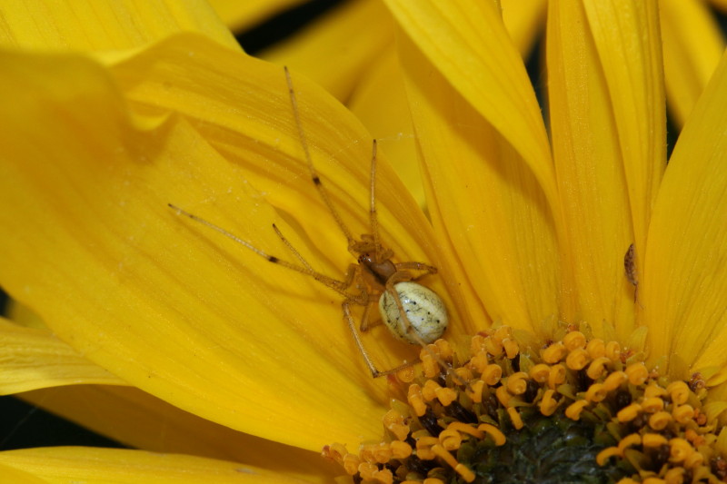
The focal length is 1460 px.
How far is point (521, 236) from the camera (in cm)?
7.4
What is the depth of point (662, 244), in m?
0.070
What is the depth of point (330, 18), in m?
0.093
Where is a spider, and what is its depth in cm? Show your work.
Position in the image: (367, 272)
Opposite edges: (285, 68), (427, 343)
Span in pixels = sqrt((427 - 285)**2 + (343 - 68)**2) = 309 px
Physical span ~ 1.7 cm
Depth = focal length * physical span / span in pixels = 1460 * 1.7 / 309 = 8.0 cm
